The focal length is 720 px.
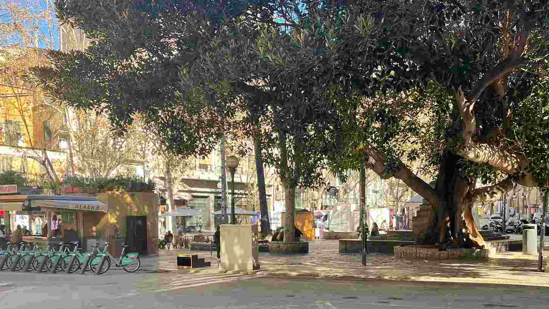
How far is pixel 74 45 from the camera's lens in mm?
34759

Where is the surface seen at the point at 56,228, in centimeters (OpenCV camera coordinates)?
(-877, 299, 2885)

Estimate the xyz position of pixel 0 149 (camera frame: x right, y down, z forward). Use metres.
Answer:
(-17.78, -0.32, 46.35)

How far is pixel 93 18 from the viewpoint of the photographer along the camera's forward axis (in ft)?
58.0

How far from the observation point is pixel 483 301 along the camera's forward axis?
13045 mm

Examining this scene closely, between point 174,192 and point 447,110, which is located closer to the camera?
point 447,110

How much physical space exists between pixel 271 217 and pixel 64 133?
22.9 meters

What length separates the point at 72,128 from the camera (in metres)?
36.6

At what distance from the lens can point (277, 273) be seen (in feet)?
66.3

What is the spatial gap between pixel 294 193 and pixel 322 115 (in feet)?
49.1

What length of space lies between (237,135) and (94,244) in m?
7.53

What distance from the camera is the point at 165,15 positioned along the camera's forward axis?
17316mm

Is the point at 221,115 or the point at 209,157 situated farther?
the point at 209,157

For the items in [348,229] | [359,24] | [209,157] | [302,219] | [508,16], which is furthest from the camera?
[209,157]

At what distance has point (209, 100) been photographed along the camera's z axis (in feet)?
53.7

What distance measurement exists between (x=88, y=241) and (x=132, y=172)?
23674mm

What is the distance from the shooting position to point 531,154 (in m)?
19.8

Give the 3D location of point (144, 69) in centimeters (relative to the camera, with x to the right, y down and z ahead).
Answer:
(-341, -223, 1883)

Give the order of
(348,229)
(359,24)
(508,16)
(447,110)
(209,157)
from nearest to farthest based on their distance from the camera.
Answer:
1. (359,24)
2. (508,16)
3. (447,110)
4. (348,229)
5. (209,157)

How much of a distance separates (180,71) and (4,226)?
16825 mm

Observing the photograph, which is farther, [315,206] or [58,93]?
[315,206]

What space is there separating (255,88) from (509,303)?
7.45 meters

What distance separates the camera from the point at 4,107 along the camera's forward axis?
46090 millimetres
